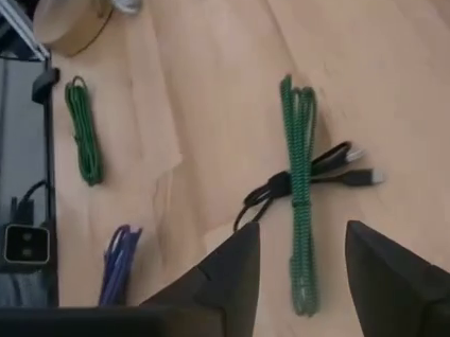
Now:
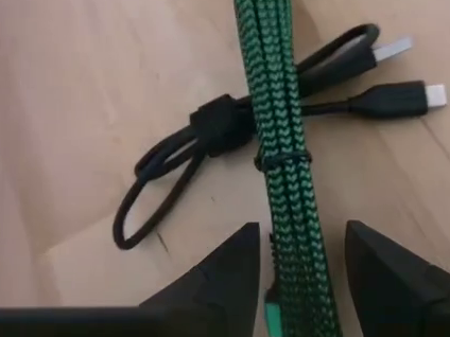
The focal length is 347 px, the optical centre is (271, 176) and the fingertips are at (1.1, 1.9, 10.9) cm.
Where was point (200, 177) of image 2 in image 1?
[271, 207]
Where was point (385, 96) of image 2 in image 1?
[353, 176]
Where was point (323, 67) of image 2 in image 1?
[325, 161]
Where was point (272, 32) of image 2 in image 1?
[298, 143]
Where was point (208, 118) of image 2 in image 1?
[275, 180]
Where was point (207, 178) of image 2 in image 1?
[274, 208]
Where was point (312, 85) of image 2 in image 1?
[321, 170]
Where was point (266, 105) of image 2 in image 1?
[296, 181]
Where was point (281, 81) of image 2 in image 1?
[301, 167]
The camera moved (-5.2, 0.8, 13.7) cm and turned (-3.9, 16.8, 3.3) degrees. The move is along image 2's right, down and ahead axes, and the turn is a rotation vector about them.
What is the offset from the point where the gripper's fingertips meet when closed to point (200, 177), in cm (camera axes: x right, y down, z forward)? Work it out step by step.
Same point in image 1: (271, 207)
Lens distortion: small
Corrected for the turn = (271, 207) rotated by (3.9, -16.8, -3.3) degrees = (168, 187)
Shift in x = 168 - 200 = -32 px
Pixels from centre = 168 - 271 = -103 px
Depth = (focal length * move right - pixels from centre * move ahead) / shift = (347 * (-5.2) - (-103) * 13.7) / (-32) = (-1804.4 - (-1411.1)) / (-32) = -393.3 / (-32) = 12.3 cm
Right of the camera = (x - centre x) * depth / focal length = (200 - 271) * 12.3 / 347 = -2.5 cm
Down from the camera = (y - centre y) * depth / focal length = (177 - 176) * 12.3 / 347 = 0.0 cm
Offset = (right, down, depth) - fingertips = (-2.5, 0.0, 12.3) - (1.1, 1.9, 10.9) = (-3.6, -1.9, 1.4) cm
Between the fingers? no
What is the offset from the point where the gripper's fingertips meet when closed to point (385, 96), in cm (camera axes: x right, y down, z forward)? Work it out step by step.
Same point in image 1: (353, 176)
Lens distortion: small
Corrected for the turn = (353, 176) rotated by (3.9, -16.8, -3.3) degrees = (249, 151)
Shift in x = 249 - 385 = -136 px
Pixels from centre = 249 - 271 = -22 px
Depth = (focal length * move right - pixels from centre * move ahead) / shift = (347 * (-5.2) - (-22) * 13.7) / (-136) = (-1804.4 - (-301.4)) / (-136) = -1503 / (-136) = 11.1 cm
Right of the camera = (x - centre x) * depth / focal length = (385 - 271) * 11.1 / 347 = 3.6 cm
Down from the camera = (y - centre y) * depth / focal length = (96 - 176) * 11.1 / 347 = -2.6 cm
Offset = (right, down, depth) - fingertips = (3.6, -2.6, 11.1) - (1.1, 1.9, 10.9) = (2.5, -4.5, 0.2) cm
Between the fingers? no
